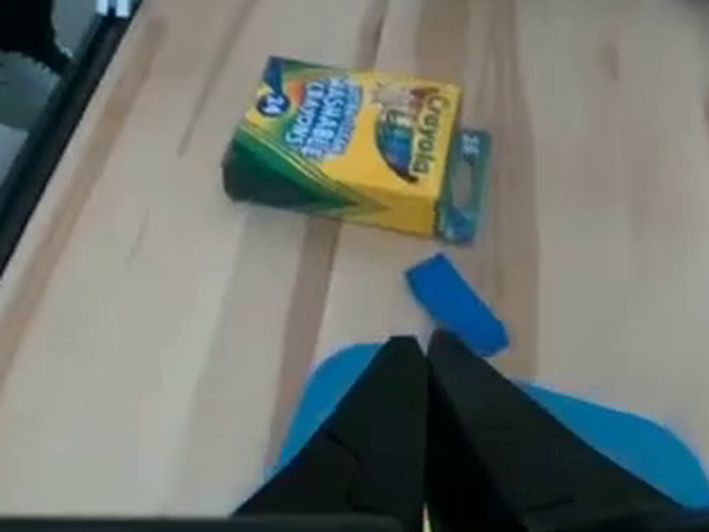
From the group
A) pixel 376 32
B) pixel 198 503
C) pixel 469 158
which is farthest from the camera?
pixel 376 32

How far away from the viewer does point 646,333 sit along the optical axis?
319 mm

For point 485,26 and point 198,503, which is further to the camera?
point 485,26

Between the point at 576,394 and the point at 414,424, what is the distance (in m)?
0.24

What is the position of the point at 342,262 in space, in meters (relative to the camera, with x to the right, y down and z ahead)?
(-0.006, -0.002, 0.331)

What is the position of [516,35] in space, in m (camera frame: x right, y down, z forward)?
(0.095, -0.134, 0.424)

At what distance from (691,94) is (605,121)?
57mm

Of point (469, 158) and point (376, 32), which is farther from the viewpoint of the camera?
point (376, 32)

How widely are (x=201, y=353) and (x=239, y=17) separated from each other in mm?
217

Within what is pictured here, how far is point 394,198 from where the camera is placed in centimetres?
32.2

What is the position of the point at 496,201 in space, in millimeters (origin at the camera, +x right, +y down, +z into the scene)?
(69, -32, 356)

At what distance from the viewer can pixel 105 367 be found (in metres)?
0.30

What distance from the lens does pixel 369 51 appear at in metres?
0.41

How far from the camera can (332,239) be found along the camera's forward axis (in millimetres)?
337

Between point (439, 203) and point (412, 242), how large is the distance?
26mm

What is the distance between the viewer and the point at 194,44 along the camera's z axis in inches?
15.97

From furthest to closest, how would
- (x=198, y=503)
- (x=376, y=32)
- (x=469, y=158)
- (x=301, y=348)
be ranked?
1. (x=376, y=32)
2. (x=469, y=158)
3. (x=301, y=348)
4. (x=198, y=503)

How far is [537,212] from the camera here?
0.35 metres

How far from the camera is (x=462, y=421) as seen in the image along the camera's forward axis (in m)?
0.08

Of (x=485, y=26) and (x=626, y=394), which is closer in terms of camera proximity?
(x=626, y=394)

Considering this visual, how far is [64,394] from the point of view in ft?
0.95

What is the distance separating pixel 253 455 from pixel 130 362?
2.54 inches
